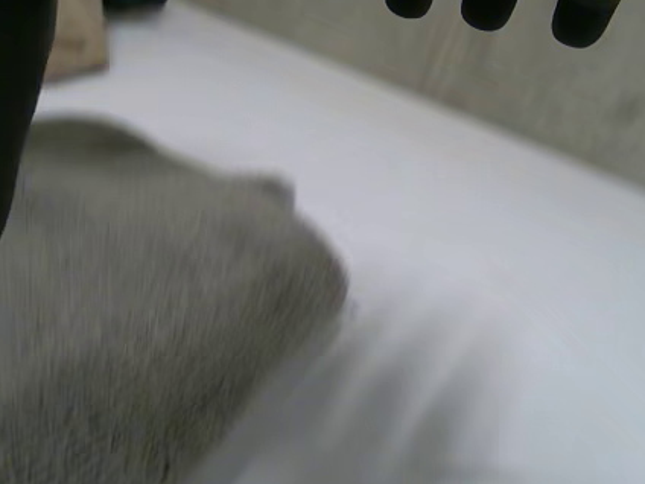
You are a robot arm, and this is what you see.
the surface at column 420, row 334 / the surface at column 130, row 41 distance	47 cm
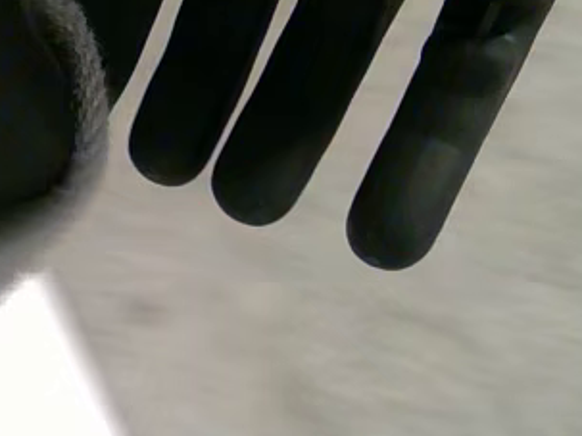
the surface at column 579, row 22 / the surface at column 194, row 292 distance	36 cm
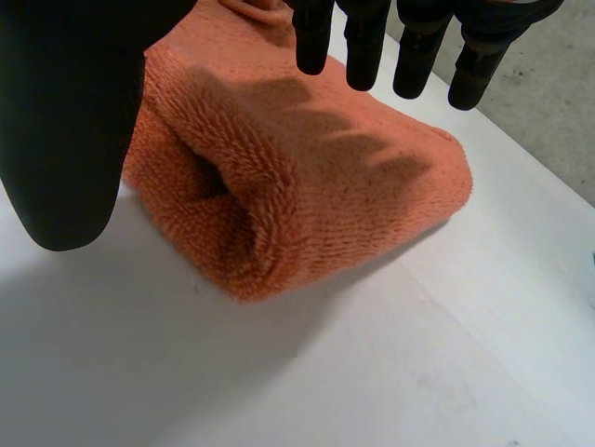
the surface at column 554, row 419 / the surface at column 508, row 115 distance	56 cm
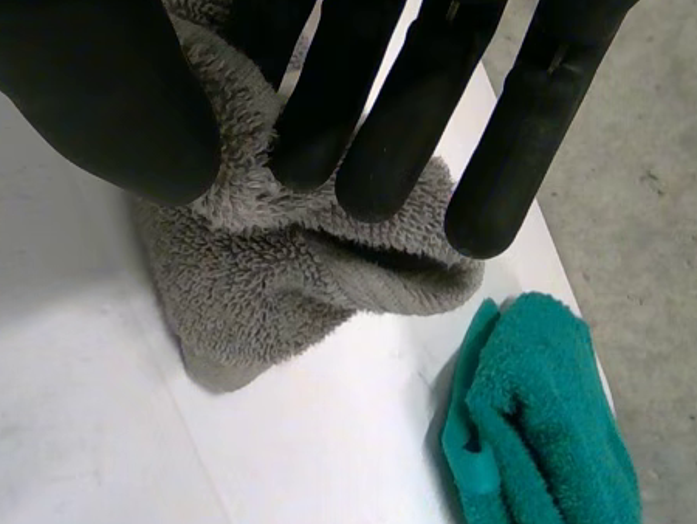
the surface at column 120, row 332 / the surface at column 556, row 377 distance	23 cm
